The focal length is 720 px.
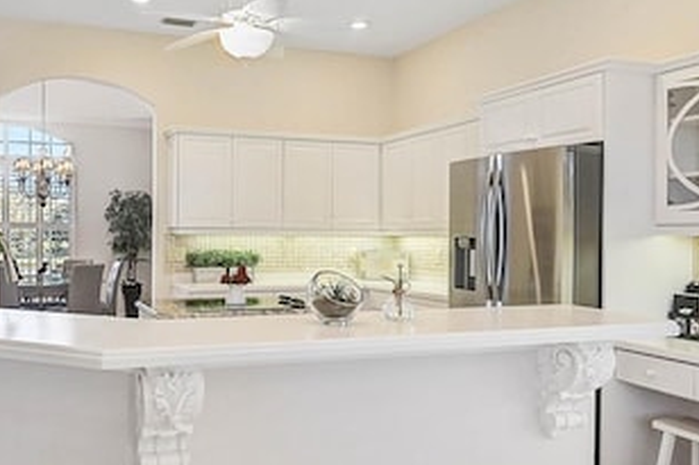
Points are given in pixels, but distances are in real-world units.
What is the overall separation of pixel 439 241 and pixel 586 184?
250 centimetres

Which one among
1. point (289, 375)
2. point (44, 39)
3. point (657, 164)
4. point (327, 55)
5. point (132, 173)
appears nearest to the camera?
point (289, 375)

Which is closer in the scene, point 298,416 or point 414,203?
point 298,416

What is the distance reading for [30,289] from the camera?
8518mm

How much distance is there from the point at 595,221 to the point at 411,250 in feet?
9.59

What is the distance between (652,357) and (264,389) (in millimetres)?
2521

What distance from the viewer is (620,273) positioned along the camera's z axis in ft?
13.3

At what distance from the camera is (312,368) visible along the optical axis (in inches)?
80.4

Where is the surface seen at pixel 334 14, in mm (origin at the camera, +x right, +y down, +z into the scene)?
(-147, -1734, 5812)

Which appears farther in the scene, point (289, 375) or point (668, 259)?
point (668, 259)

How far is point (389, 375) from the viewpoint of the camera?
217 cm

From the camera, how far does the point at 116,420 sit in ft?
5.91

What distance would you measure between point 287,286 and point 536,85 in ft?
9.27

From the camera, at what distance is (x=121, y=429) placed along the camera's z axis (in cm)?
180

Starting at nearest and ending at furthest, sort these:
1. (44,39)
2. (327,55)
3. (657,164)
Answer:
(657,164) → (44,39) → (327,55)

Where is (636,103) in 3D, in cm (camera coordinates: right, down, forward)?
(149, -68, 410)

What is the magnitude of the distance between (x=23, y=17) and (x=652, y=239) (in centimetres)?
486

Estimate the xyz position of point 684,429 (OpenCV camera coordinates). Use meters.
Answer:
(1.56, 0.94, 3.69)

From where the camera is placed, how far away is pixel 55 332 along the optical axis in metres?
1.77

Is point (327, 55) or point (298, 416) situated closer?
point (298, 416)

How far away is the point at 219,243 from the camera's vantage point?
21.1 feet

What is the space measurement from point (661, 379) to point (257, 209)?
11.5 feet

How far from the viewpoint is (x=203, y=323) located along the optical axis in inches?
79.2
